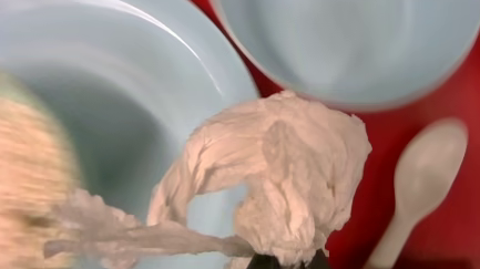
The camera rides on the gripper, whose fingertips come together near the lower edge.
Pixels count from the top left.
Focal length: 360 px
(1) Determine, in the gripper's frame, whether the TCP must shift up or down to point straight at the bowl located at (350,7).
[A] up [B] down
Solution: A
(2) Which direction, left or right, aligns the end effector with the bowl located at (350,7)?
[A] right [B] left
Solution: A
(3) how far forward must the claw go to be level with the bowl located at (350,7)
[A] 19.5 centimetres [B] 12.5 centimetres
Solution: B
